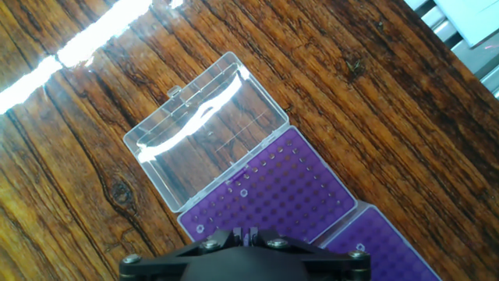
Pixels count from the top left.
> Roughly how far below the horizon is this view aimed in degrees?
85
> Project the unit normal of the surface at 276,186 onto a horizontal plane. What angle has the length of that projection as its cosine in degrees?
88
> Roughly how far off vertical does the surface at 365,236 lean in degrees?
88
